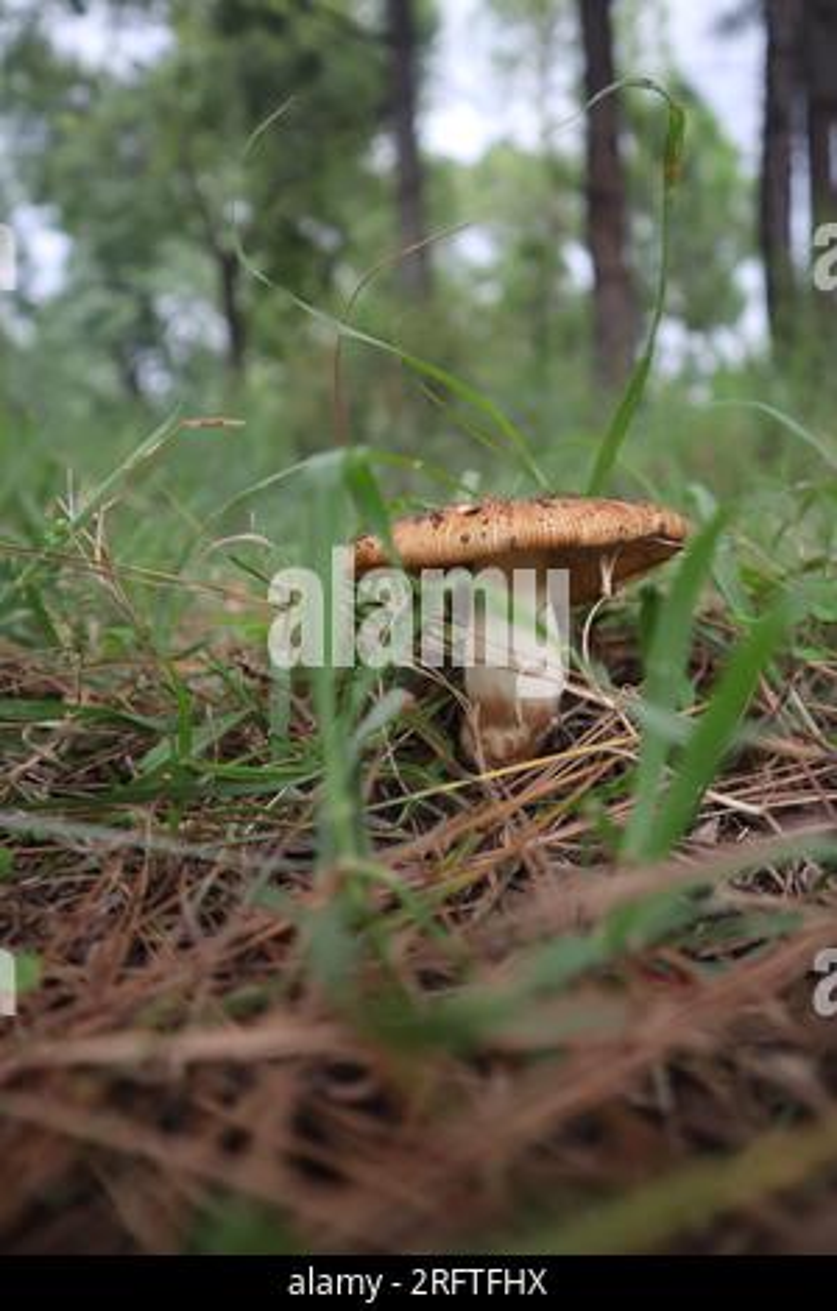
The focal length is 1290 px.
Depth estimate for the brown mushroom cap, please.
366 millimeters
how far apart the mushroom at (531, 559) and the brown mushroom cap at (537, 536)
32 millimeters
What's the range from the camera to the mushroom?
397 millimeters
